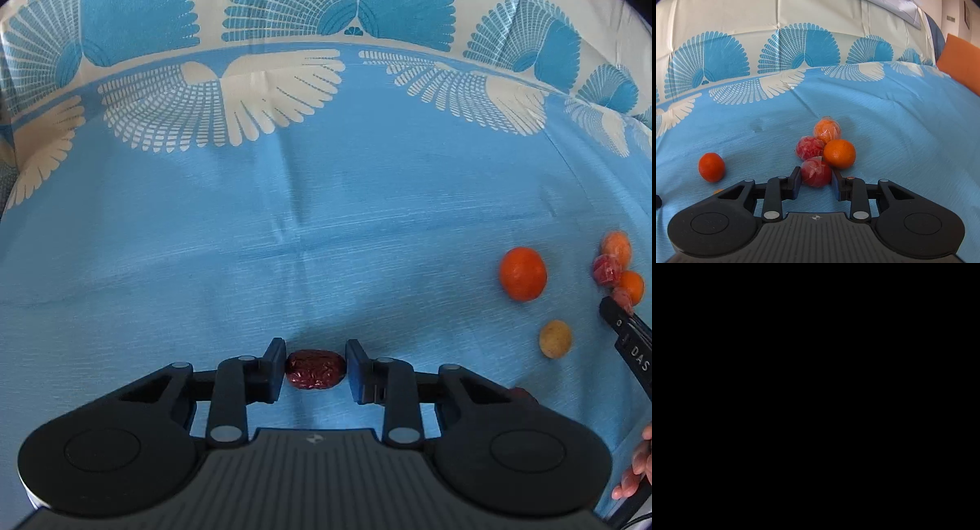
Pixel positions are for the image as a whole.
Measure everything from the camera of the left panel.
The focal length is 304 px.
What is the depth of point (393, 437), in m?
0.059
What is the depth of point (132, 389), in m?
0.074
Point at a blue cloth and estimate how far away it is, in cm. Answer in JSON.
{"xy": [285, 244], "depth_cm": 18.5}
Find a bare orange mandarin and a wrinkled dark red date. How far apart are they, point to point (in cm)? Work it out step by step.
Bare orange mandarin: at (523, 274), depth ≈ 16.3 cm
Wrinkled dark red date: at (315, 369), depth ≈ 13.4 cm
Offset across the image ≈ 14.0 cm
Depth offset = 16.3 − 13.4 = 2.9 cm
Total distance = √(offset across the image² + depth offset²) = √(14.0² + 2.9²) = 14.3 cm
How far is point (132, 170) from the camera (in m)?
0.207
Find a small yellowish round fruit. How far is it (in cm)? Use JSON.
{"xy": [555, 338], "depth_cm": 15.1}
